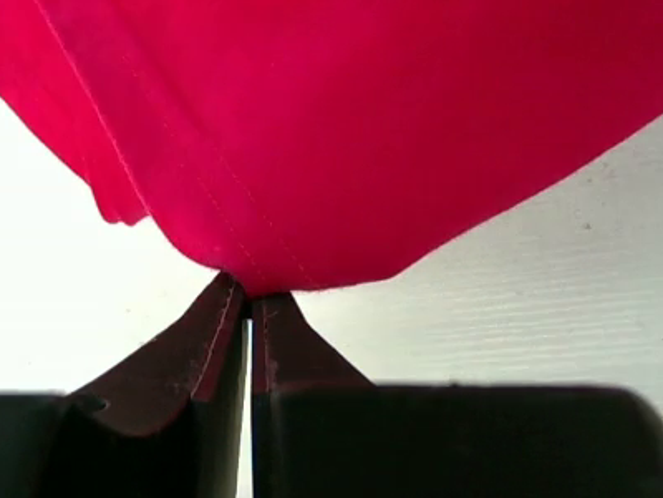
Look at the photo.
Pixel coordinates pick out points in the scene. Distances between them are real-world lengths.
How far do you reckon the spot at (445, 27) is from the spot at (93, 229)? Reply in plain English.

The vector from the spot at (445, 27) to the spot at (93, 229) has a length of 177 millimetres.

closer to camera: the spot at (431, 454) or the spot at (445, 27)? Reply in plain English.

Looking at the spot at (431, 454) and the spot at (445, 27), what sits nearer the lens is the spot at (431, 454).

Determine whether the spot at (68, 70) is positioned at a distance of less than 100 millimetres from the camera. Yes or no?

No.

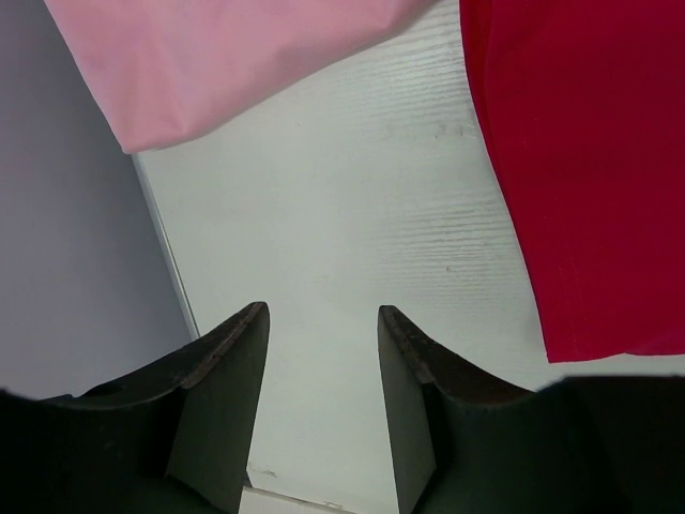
How far do you reckon the spot at (430, 351) is from the spot at (656, 284)? Reply in plain English.

The vector from the spot at (430, 351) to the spot at (656, 284) has a length of 183 millimetres.

closer to camera: the spot at (656, 67) or the spot at (430, 351)? Reply in plain English.

Looking at the spot at (656, 67) and the spot at (430, 351), what sits nearer the lens is the spot at (430, 351).

Determine whether the spot at (656, 284) is positioned at a distance of less than 470 millimetres from the camera. Yes or no?

Yes.

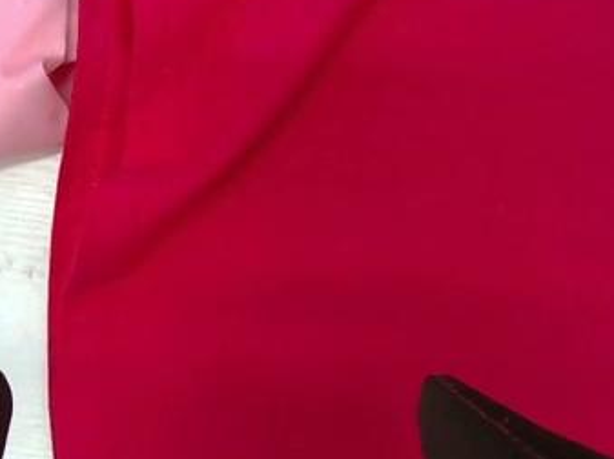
How far do you reckon the spot at (529, 261) is from the spot at (90, 325)? Reply in plain English.

The vector from the spot at (529, 261) to the spot at (90, 325) has a length of 180 millimetres.

Determine whether the spot at (392, 226) is positioned at a distance of less than 100 millimetres from the camera. Yes or no?

No.

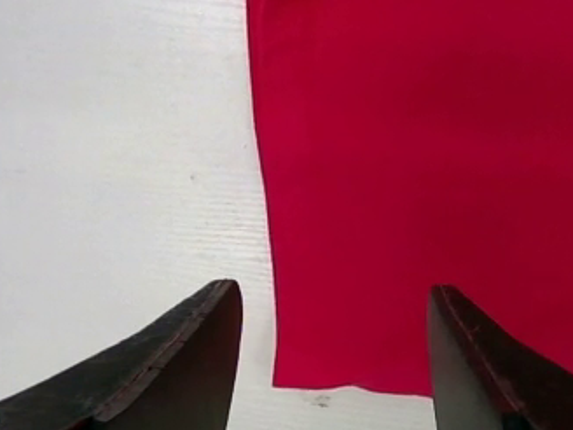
How far do you reckon the spot at (261, 284) is from the spot at (516, 327)? Reply in plain English.

The vector from the spot at (261, 284) to the spot at (516, 327) has a length of 117 millimetres.

Determine whether the spot at (234, 23) is positioned at a distance of less than 140 millimetres from the camera. Yes or no?

No.

